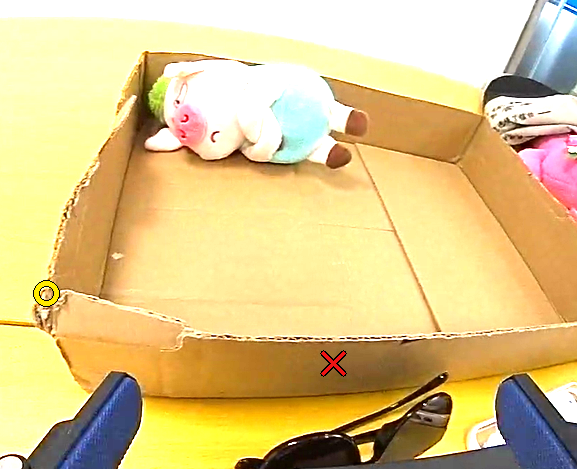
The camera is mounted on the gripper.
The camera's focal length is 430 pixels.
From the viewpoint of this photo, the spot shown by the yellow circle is 179 millimeters away.
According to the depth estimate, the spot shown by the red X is 217 millimeters from the camera.
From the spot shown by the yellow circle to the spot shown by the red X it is 149 millimeters.
